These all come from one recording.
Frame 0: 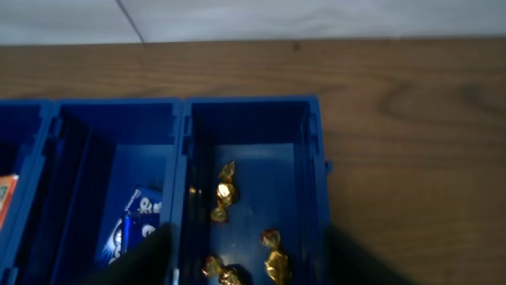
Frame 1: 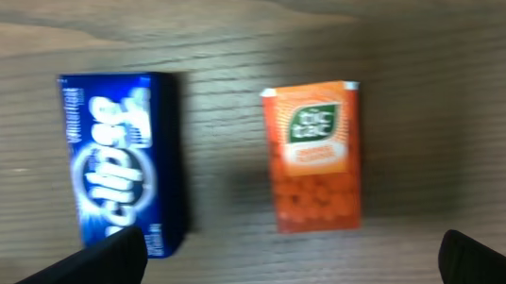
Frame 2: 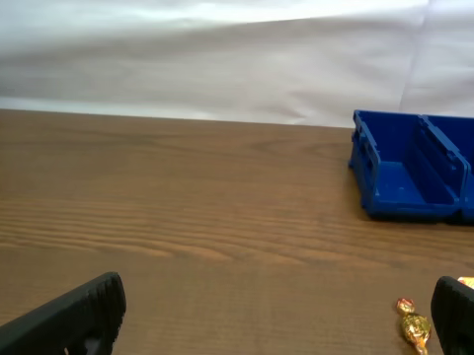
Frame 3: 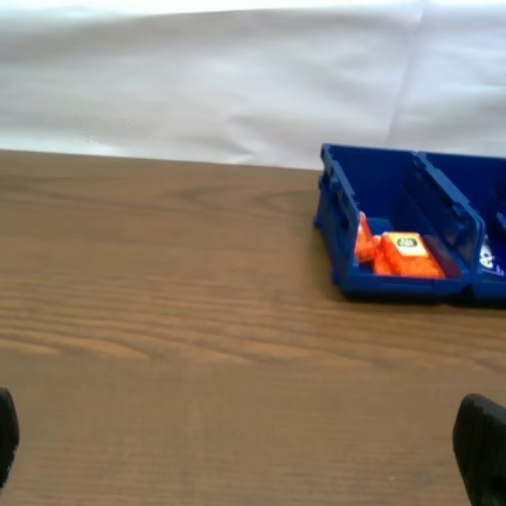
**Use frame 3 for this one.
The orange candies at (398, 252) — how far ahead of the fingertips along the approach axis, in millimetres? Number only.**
289

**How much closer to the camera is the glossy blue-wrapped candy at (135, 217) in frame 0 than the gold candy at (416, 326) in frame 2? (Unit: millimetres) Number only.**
54

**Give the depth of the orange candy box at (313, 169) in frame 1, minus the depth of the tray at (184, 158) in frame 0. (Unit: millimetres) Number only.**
-48

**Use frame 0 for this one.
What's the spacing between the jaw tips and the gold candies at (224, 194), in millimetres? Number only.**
137

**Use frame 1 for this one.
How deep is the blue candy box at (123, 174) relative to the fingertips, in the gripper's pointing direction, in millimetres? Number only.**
26

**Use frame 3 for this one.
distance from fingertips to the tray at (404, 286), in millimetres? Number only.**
308

